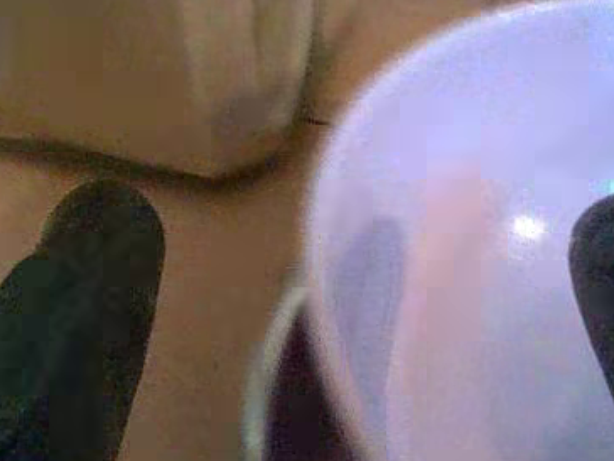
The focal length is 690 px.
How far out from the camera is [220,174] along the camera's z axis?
0.620ft

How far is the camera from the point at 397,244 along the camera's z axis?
13.0cm

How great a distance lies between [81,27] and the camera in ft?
0.53

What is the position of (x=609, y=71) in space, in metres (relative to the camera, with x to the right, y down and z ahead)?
(0.067, -0.035, 0.145)

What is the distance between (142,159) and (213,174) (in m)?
0.02

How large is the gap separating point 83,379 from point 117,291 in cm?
1.4

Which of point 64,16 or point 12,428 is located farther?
point 64,16

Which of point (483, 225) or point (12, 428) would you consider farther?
point (483, 225)

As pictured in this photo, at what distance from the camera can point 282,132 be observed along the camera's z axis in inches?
7.53

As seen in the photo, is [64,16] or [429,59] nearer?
[429,59]

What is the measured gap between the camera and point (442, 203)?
14.1cm

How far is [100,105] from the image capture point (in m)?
0.18

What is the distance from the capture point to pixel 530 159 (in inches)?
5.89

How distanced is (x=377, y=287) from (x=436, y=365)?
0.02 metres

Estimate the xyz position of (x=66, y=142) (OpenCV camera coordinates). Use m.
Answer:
(-0.068, -0.025, 0.193)

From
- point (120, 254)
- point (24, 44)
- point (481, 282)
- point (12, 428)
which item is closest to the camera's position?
point (12, 428)

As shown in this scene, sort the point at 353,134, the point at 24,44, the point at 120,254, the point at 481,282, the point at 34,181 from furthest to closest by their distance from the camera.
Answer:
the point at 34,181, the point at 24,44, the point at 481,282, the point at 353,134, the point at 120,254

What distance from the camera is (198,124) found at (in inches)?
6.90

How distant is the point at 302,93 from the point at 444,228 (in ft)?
0.25

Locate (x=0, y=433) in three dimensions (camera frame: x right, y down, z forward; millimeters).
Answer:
(-26, 17, 58)

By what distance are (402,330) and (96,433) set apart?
0.07 m

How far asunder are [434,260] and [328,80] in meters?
0.11

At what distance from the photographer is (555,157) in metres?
0.15
